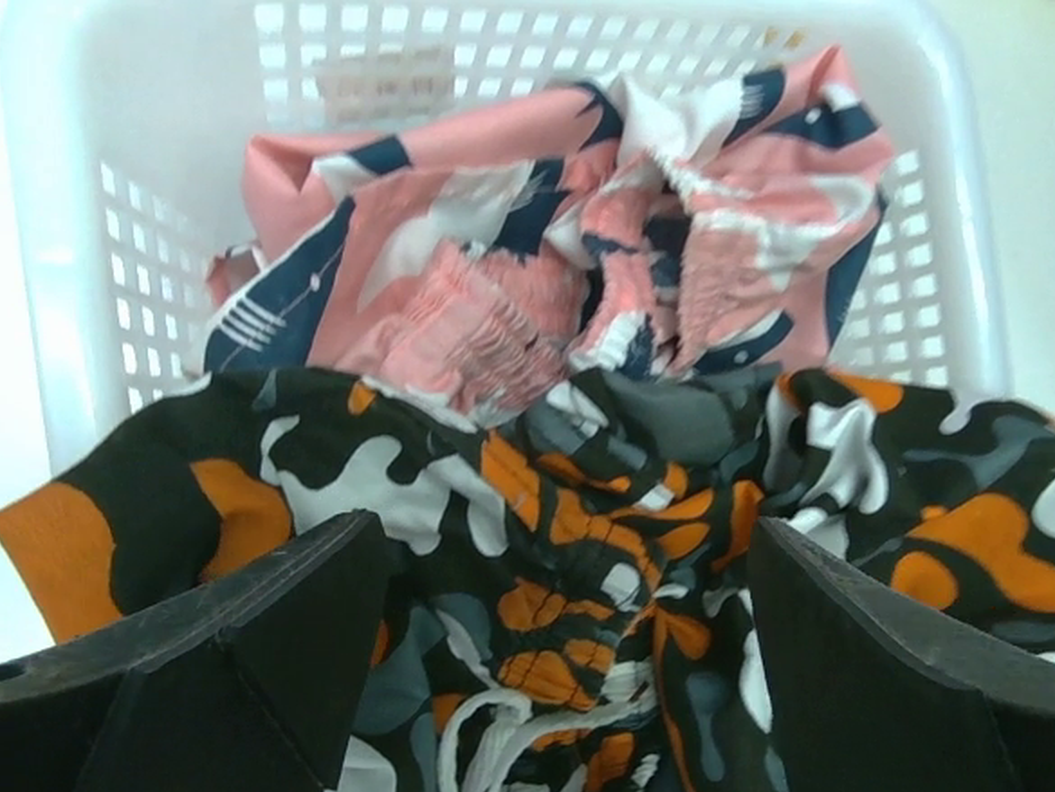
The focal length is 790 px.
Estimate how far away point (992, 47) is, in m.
0.392
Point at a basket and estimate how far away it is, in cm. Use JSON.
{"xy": [145, 80], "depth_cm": 21.0}
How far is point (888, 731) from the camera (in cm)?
7.7
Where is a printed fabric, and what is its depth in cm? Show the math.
Location: (612, 226)
Opposite edges: (220, 307), (878, 196)
Span in pixels = √((878 - 220)² + (307 - 196)²) = 667 px
Real span ≈ 19.1 cm
Depth = focal length · real span / span in pixels = 790 · 19.1 / 667 = 22.6 cm
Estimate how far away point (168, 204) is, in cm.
21.9
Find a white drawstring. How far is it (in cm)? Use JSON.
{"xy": [516, 729], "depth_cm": 20.7}
